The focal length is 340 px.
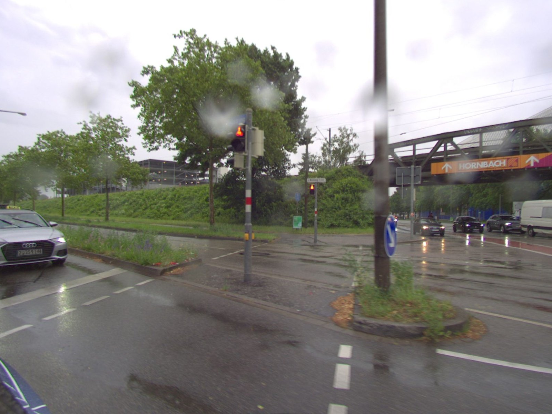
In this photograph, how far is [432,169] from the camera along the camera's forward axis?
31341mm

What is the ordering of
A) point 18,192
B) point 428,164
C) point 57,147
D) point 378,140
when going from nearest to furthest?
1. point 378,140
2. point 428,164
3. point 57,147
4. point 18,192

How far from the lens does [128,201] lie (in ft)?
223

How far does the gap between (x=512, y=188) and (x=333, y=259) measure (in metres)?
53.1

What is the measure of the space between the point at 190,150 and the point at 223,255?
21.2 m

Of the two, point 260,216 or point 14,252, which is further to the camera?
point 260,216

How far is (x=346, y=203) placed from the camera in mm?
31119

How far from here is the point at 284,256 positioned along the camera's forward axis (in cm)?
1193

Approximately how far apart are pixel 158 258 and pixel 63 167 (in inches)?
1732

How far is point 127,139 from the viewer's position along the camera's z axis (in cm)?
3643

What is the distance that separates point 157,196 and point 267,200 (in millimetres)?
35870

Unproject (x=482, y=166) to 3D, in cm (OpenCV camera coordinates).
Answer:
(1736, -330, 2849)

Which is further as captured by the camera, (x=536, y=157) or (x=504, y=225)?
(x=504, y=225)

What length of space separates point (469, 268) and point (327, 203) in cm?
2225

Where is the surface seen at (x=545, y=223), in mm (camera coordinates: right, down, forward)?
(18612, 1132, 23353)

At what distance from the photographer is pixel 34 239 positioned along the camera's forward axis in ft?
27.7

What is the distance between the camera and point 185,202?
168 ft

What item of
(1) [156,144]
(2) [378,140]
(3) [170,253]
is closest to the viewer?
(2) [378,140]

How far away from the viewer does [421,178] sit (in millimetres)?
22074

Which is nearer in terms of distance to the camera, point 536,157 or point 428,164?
point 536,157

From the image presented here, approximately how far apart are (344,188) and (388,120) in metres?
28.6

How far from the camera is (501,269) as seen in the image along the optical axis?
961cm

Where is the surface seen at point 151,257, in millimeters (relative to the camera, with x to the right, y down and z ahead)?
(-3215, 1271, 9011)
